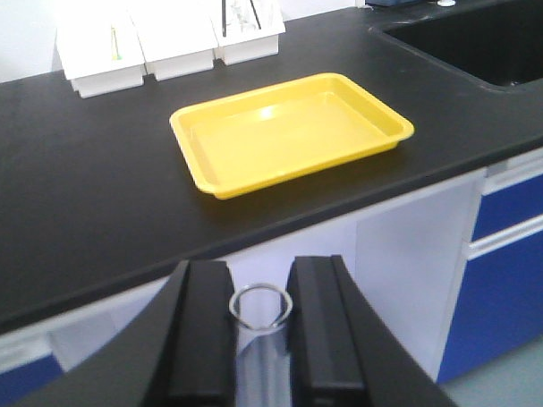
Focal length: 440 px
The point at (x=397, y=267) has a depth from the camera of 42 inches.
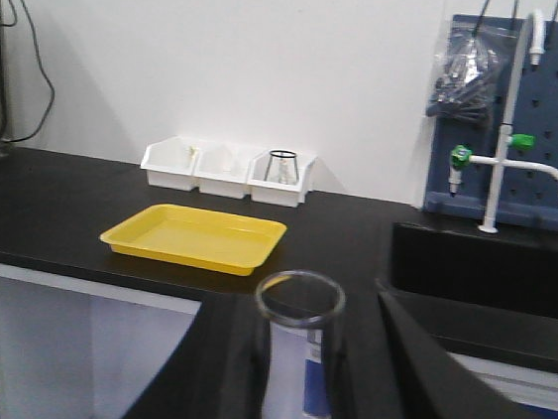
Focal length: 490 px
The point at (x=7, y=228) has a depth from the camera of 42 inches.
